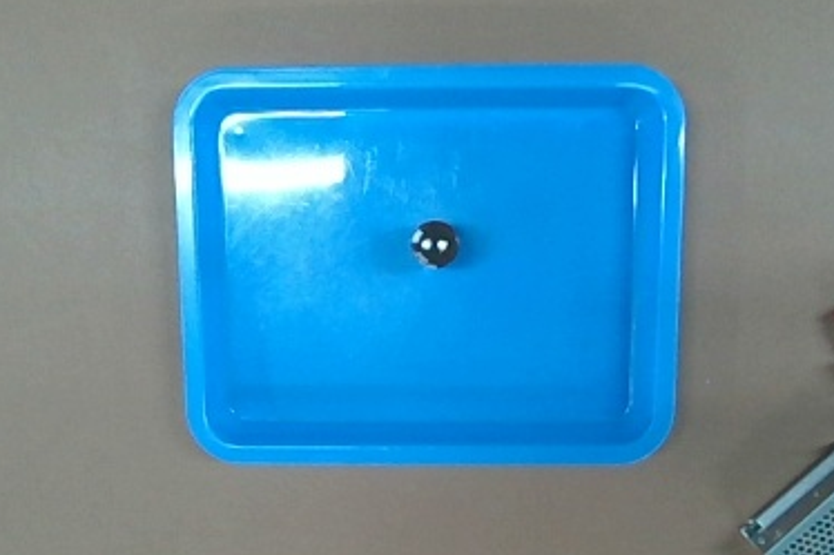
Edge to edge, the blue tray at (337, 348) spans 33.5cm.
